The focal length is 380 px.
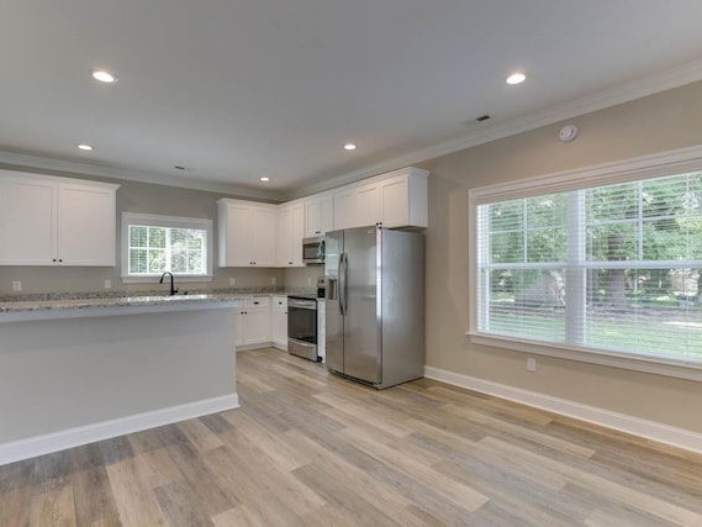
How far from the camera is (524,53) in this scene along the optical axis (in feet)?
8.38

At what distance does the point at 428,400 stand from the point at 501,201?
211cm

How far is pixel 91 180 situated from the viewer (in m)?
4.90

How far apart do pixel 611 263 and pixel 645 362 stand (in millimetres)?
792

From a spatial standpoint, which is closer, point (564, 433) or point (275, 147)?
point (564, 433)

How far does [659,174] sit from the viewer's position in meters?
2.93

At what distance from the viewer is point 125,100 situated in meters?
3.09

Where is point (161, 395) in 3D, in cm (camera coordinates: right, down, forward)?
(-161, 112, 312)

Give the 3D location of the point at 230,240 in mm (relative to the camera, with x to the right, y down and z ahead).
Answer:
(-1950, -376, 5971)

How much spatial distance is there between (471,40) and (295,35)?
1.10m

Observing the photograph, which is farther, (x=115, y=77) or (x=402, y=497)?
(x=115, y=77)

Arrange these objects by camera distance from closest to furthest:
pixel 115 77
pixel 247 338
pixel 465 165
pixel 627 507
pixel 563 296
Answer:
pixel 627 507, pixel 115 77, pixel 563 296, pixel 465 165, pixel 247 338

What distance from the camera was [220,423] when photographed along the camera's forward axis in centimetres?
314

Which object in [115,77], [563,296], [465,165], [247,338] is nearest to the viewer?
[115,77]

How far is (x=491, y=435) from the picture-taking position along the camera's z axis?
2.99m

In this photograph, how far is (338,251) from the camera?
458 centimetres

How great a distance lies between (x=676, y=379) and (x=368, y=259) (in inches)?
107

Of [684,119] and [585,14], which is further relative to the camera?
[684,119]

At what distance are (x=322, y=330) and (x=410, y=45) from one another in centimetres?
370

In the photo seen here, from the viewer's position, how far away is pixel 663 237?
294cm

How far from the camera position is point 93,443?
2739 mm

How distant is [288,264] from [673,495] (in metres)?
5.17

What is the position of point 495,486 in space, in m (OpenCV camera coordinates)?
(0.86, 1.34, 2.30)
